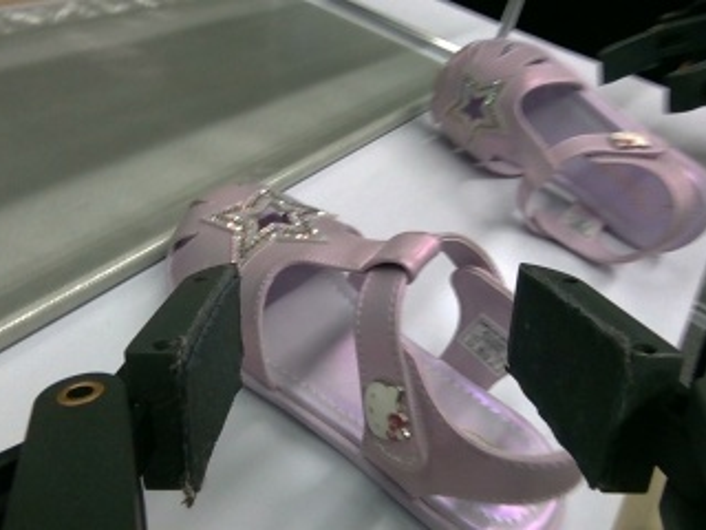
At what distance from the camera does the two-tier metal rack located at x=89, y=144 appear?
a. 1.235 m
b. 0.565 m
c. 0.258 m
c
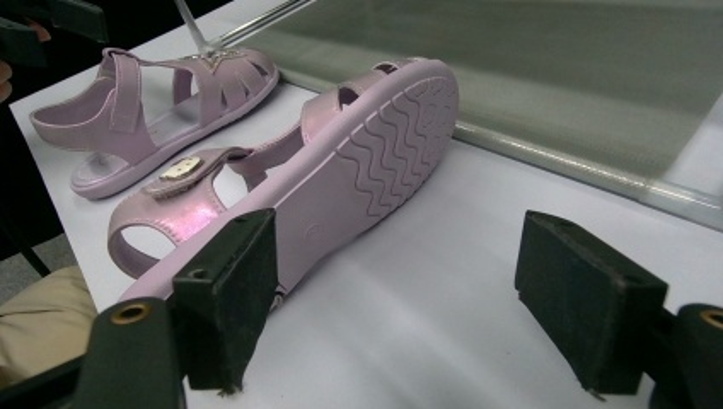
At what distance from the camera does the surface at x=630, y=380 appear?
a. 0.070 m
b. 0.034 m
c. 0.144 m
a
